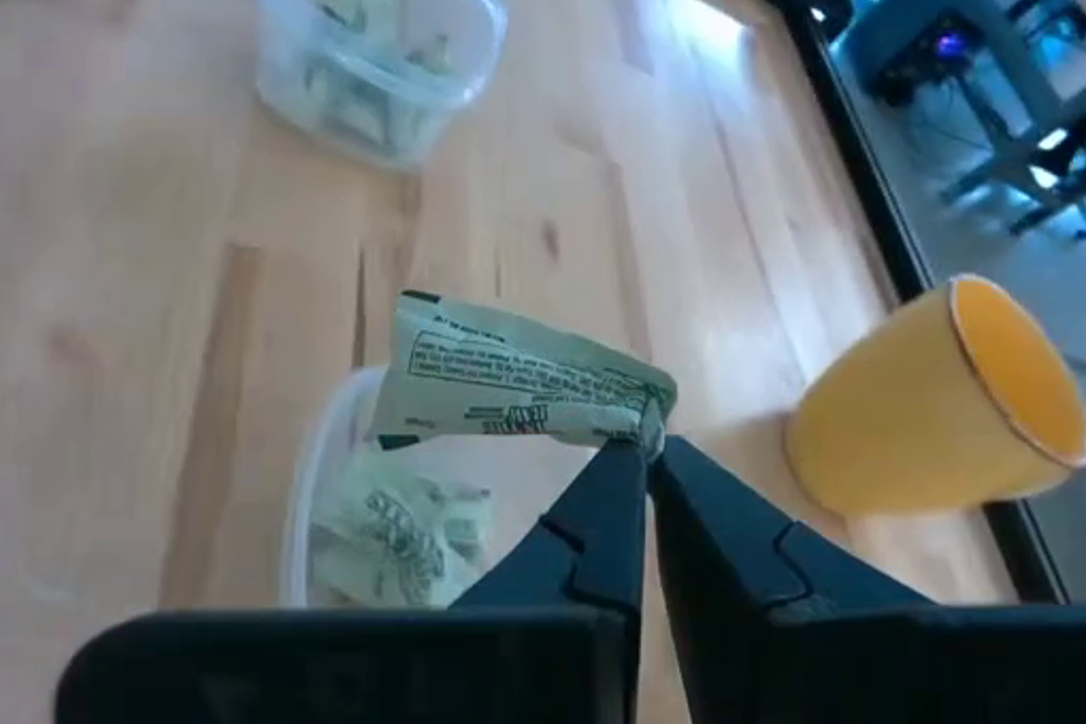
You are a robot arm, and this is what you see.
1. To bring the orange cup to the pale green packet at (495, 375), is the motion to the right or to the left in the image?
left
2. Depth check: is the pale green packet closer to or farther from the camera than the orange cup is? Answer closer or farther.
closer
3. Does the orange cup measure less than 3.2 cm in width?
No
